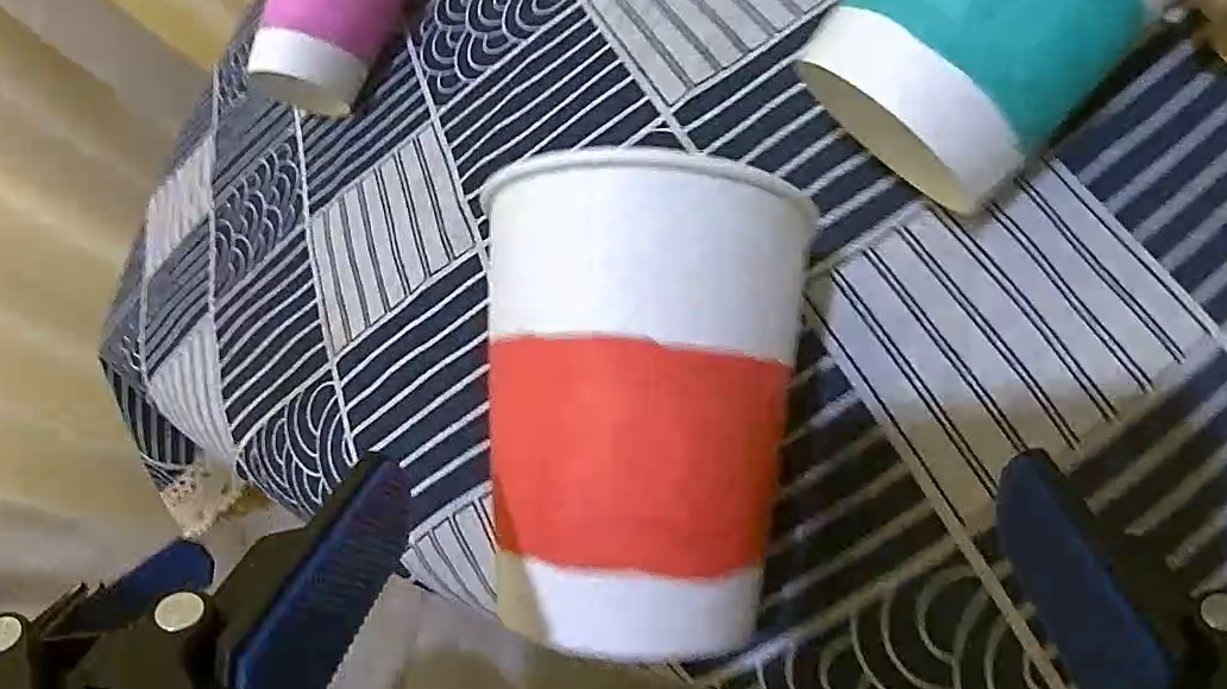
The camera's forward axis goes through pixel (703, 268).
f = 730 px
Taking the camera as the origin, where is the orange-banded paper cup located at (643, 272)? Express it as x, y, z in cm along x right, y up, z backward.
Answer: (-0.9, -0.2, -12.6)
